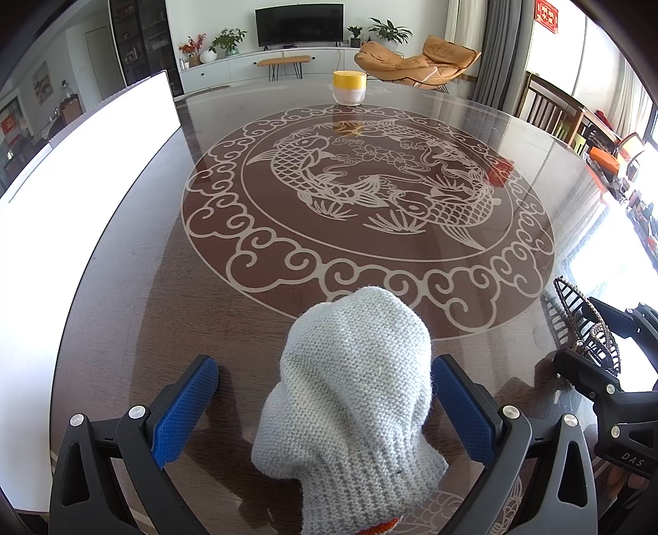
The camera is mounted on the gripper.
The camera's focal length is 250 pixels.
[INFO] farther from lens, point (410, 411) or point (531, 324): point (531, 324)
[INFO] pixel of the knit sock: (350, 395)
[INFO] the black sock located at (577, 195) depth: no black sock visible
